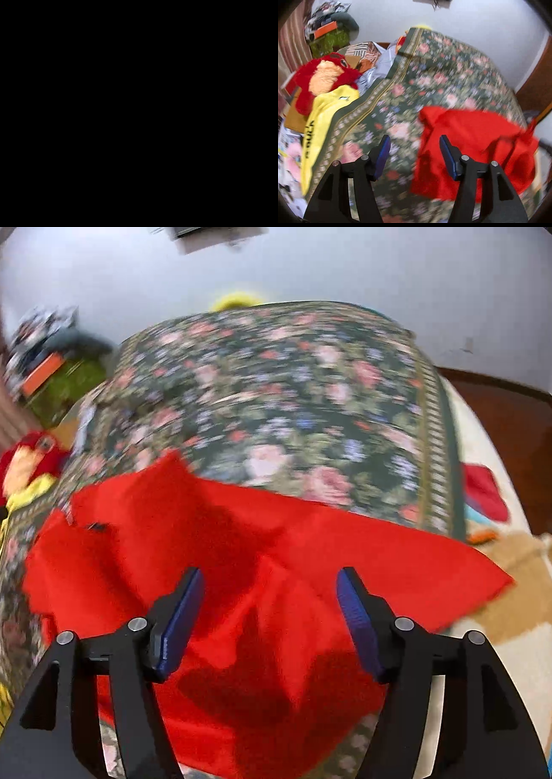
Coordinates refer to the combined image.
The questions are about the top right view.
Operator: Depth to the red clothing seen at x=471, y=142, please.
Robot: 20.3 cm
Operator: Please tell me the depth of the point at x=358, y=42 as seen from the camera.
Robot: 108.9 cm
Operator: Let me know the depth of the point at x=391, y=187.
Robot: 14.9 cm
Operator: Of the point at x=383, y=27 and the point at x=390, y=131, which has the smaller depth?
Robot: the point at x=390, y=131
